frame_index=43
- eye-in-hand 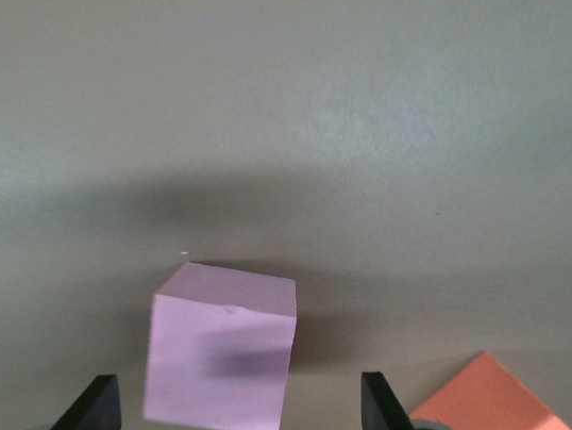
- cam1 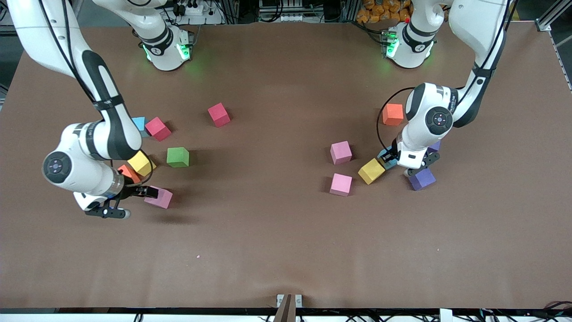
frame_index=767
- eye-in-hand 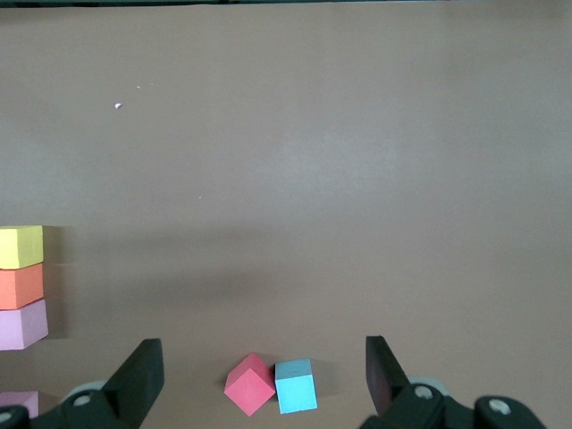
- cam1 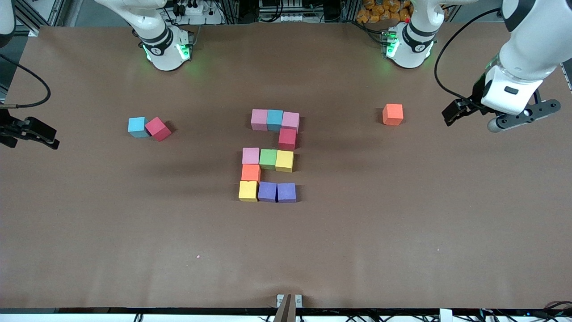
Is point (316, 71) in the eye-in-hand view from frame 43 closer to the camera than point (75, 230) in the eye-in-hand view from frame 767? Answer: yes
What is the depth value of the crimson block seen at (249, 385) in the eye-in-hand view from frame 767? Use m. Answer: 0.55
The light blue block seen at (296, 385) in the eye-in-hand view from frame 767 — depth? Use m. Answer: 0.56
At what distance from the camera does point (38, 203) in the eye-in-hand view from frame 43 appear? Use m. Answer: 0.23
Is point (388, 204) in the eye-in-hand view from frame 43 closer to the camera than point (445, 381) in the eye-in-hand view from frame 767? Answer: yes
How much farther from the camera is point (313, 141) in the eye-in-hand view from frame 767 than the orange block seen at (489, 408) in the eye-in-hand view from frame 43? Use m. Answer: 0.39
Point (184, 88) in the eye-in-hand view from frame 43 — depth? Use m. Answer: 0.22
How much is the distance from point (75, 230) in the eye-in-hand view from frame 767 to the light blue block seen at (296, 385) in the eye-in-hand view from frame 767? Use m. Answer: 0.45
